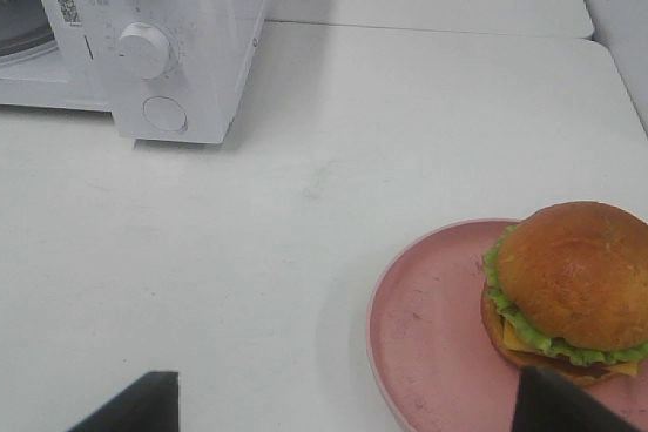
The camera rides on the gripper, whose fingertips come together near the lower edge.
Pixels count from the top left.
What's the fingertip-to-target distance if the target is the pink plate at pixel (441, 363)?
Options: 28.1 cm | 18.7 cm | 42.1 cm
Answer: 28.1 cm
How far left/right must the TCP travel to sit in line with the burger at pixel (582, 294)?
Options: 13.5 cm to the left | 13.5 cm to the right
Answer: 13.5 cm to the right
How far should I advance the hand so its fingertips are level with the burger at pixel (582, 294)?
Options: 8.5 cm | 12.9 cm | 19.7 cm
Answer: 19.7 cm
